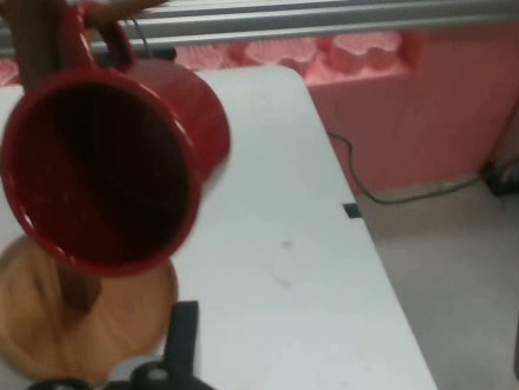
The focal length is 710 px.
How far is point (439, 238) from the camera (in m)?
1.39
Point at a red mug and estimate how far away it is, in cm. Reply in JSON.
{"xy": [111, 154], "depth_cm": 42.3}
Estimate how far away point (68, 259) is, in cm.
35.9
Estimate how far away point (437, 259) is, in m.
1.36
